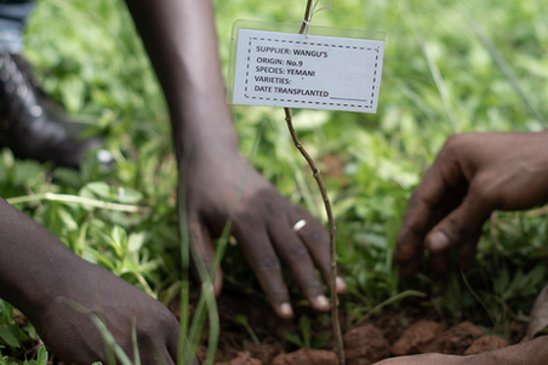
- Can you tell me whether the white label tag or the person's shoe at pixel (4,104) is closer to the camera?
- The white label tag is the nearer one.
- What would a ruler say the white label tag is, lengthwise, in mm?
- Looks like 93 mm.
